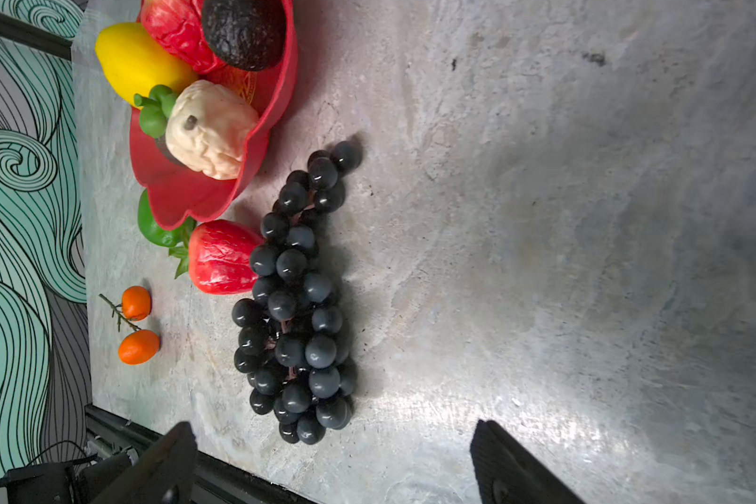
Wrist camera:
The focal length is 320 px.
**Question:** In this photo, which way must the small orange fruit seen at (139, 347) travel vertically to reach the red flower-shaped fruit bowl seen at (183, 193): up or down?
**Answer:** Up

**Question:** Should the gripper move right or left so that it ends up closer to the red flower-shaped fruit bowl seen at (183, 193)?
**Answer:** Left

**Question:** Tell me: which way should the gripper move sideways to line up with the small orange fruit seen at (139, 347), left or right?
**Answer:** Left

